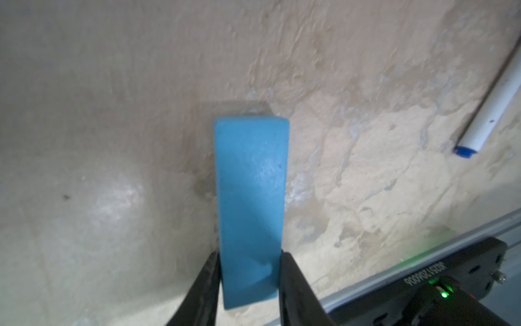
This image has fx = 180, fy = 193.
In the wrist camera image, what side-to-side and up-down translation aligns the tool tip with the flat blue rectangular block at column 251, row 183 (millimetres)? Answer in JSON. Count right and up as positive. -> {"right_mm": -2, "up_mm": 47}
